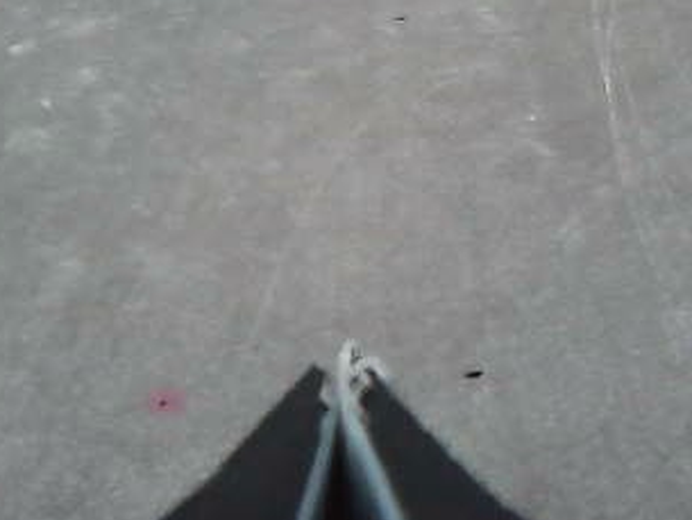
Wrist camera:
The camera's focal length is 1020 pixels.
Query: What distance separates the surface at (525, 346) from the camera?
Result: roughly 30.5 cm
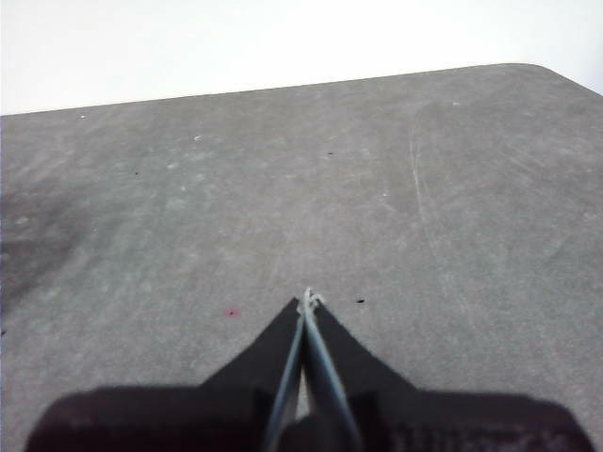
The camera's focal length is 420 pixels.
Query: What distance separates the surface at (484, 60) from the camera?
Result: roughly 70.8 cm
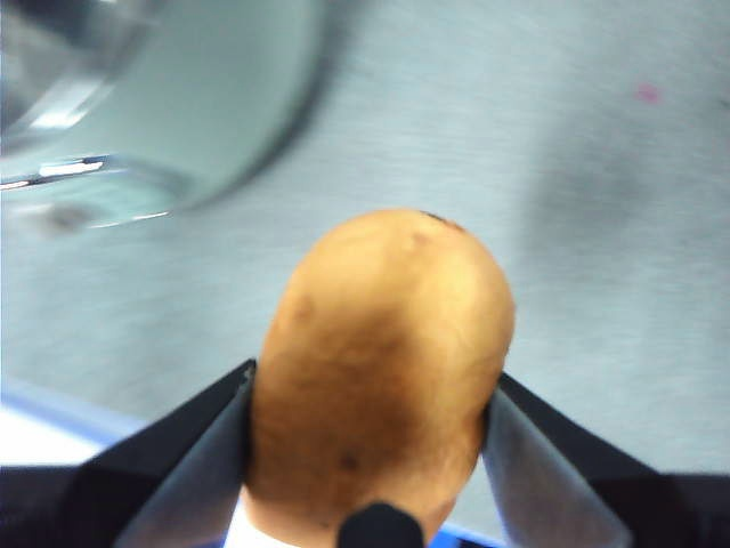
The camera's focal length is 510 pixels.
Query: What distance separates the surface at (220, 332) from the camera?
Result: roughly 34.3 cm
